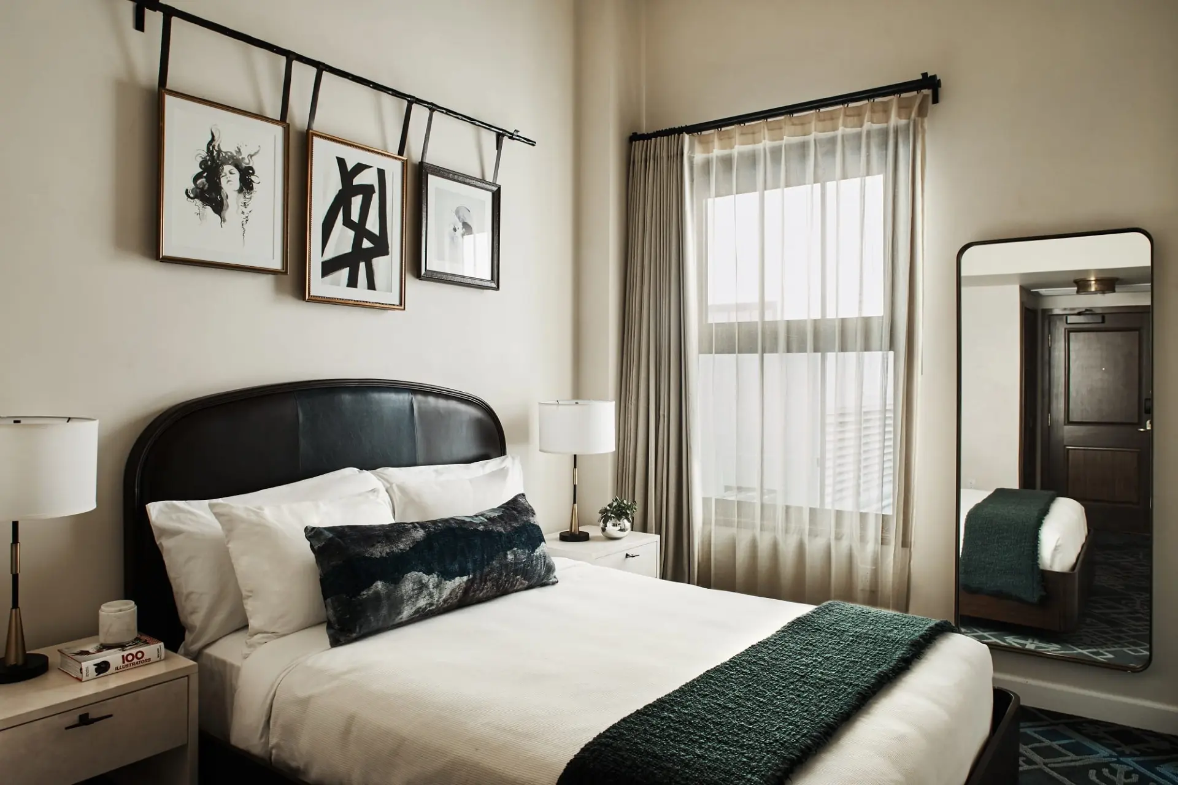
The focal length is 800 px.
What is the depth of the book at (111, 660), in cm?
194.3
